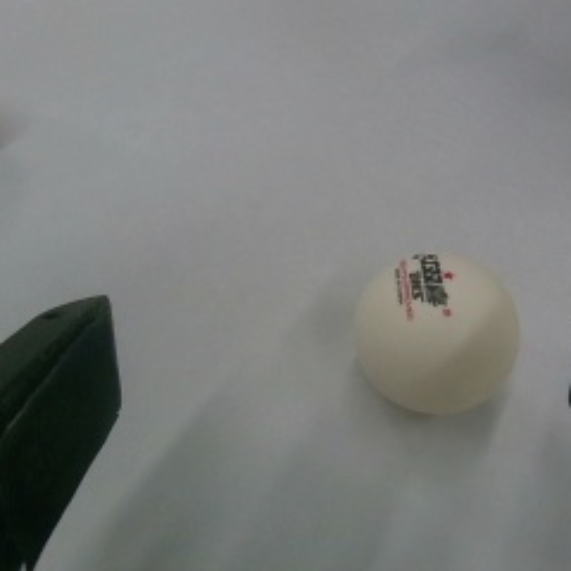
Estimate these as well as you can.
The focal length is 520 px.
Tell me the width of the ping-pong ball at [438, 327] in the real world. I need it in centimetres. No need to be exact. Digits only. 4
